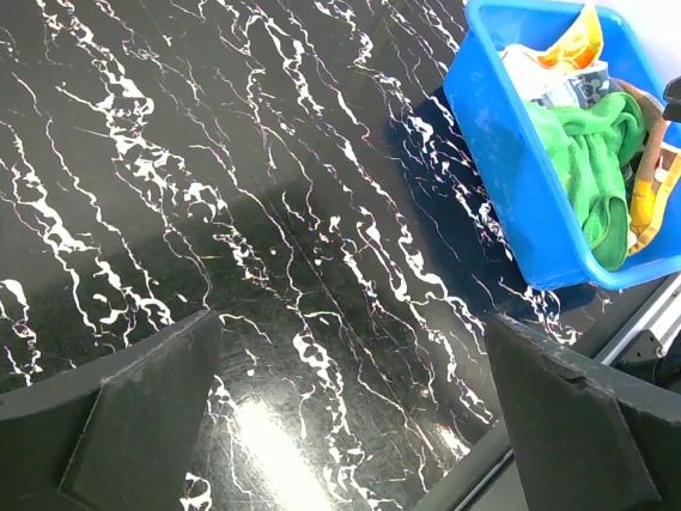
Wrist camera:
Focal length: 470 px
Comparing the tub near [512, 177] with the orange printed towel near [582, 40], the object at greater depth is the orange printed towel.
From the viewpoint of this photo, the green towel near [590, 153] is 24 inches away.
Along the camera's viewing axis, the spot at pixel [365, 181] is 22 inches out.
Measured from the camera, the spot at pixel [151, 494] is 4 inches away.
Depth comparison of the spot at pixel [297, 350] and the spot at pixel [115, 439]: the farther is the spot at pixel [297, 350].
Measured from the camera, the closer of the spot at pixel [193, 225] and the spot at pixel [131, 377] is the spot at pixel [131, 377].
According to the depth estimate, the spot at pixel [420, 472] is 18 inches from the camera.
